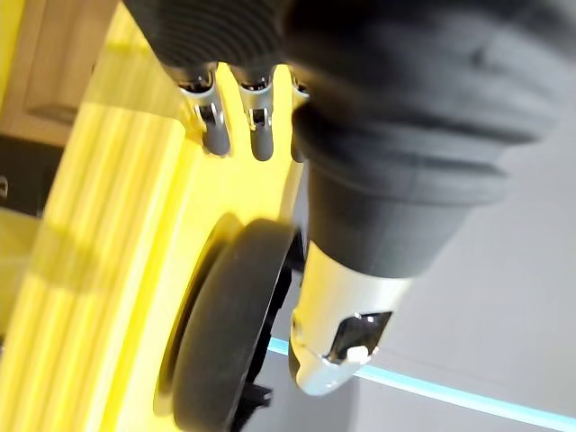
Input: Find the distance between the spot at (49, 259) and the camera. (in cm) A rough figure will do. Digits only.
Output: 11
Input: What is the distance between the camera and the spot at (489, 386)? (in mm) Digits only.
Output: 682
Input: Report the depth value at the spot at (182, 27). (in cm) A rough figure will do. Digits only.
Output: 7
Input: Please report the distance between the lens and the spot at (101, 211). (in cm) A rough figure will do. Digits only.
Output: 11
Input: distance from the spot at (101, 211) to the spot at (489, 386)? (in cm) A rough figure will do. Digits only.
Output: 90
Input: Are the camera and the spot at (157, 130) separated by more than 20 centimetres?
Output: no
